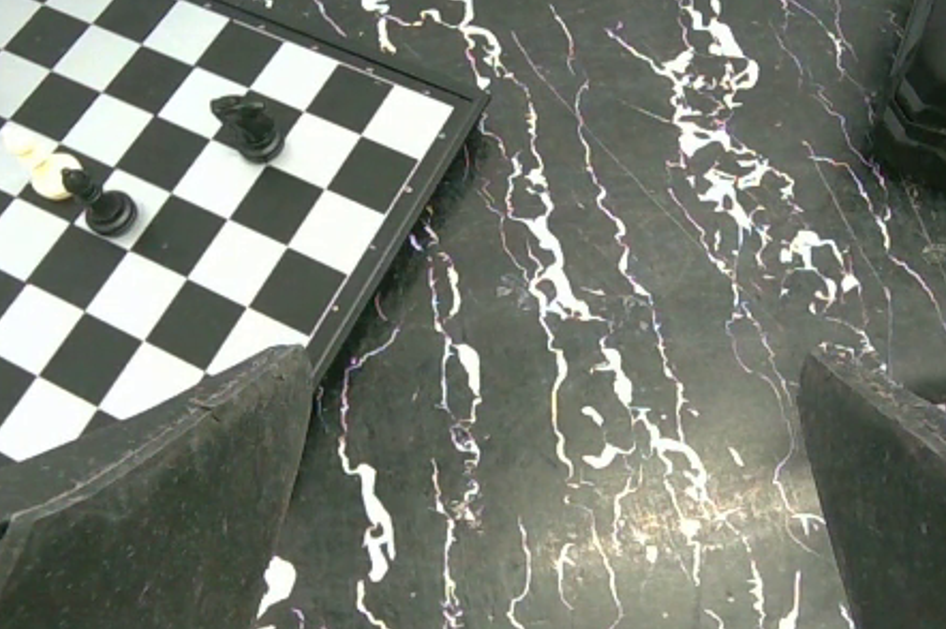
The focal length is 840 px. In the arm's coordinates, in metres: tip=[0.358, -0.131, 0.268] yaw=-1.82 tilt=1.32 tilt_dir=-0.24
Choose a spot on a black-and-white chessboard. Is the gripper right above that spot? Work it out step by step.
Black-and-white chessboard: at (46, 330)
Where the gripper would land: (558, 552)
Error right in the picture ≈ -0.246 m
Error up in the picture ≈ 0.094 m
Picture right, in the arm's axes = (cos(yaw), sin(yaw)) = (cos(-1.82), sin(-1.82)) = (-0.247, -0.969)
Picture up, in the arm's axes = (-sin(yaw), cos(yaw)) = (0.969, -0.247)
Move = error right · picture right + error up · picture up = -0.246 · (-0.247, -0.969) + 0.094 · (0.969, -0.247) = (0.152, 0.215) m
New position = tip + move = (0.358, -0.131) + (0.152, 0.215) = (0.510, 0.084) m
Length of the move = √(0.152² + 0.215²) = 0.263 m
Lined up (within 0.02 m)? 0.263 ≥ 0.02, so no
